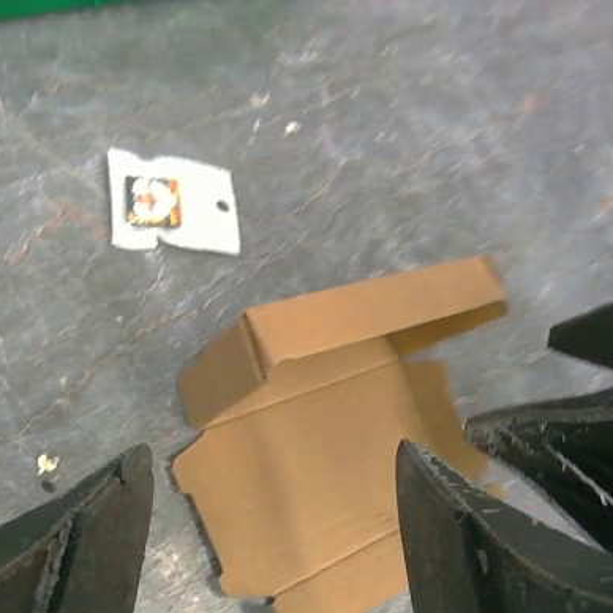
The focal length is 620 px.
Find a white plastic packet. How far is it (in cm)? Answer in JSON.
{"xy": [179, 201], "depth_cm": 30.6}
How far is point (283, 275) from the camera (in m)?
0.33
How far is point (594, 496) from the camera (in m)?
0.23
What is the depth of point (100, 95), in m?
0.32
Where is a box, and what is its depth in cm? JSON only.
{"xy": [305, 398], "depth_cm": 31.3}
